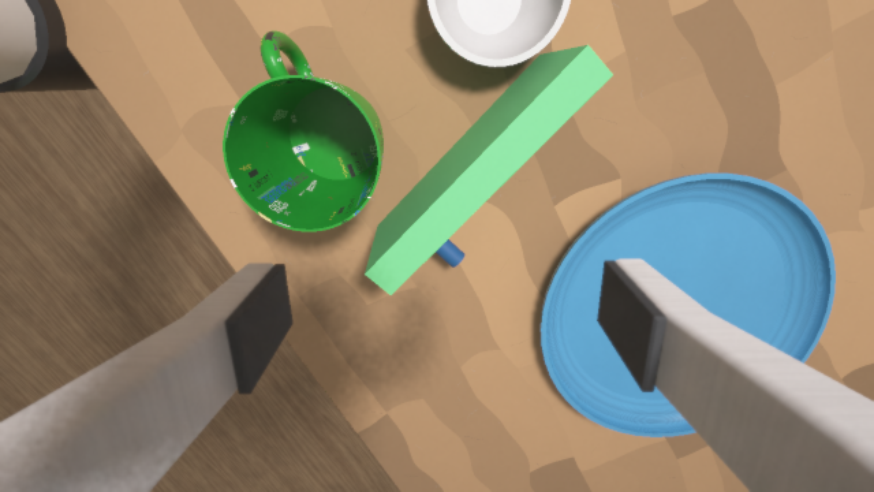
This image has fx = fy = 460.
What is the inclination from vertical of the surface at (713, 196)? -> 70 degrees.
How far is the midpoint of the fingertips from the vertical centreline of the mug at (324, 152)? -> 0.068 m.
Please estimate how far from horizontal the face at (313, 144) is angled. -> 0 degrees.
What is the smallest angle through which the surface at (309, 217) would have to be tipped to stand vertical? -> 2 degrees.
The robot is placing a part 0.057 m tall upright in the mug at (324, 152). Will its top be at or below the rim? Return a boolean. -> True
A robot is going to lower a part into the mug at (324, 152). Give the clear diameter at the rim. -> 0.081 m.
